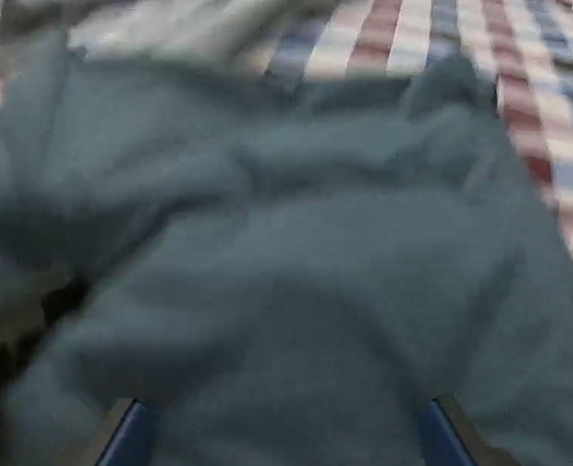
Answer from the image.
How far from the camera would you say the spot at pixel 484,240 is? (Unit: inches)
approx. 5.4 inches
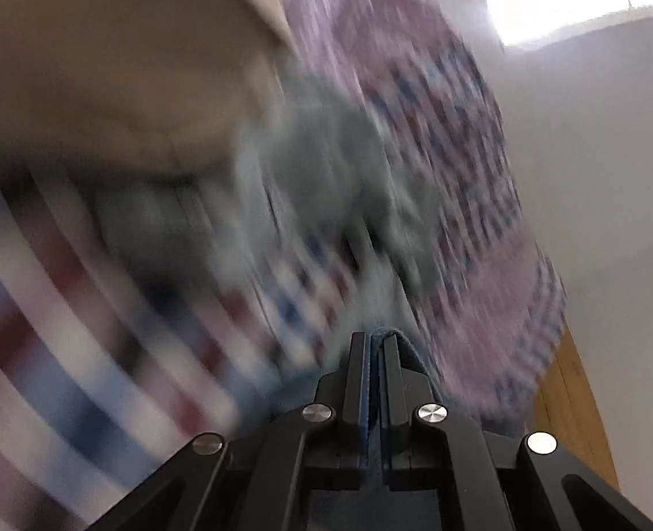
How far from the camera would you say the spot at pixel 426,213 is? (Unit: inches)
approx. 22.6 inches
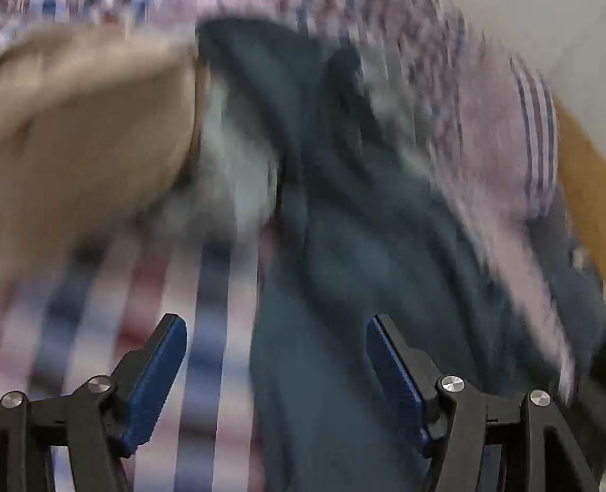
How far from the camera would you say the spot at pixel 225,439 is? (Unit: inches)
approx. 7.2 inches
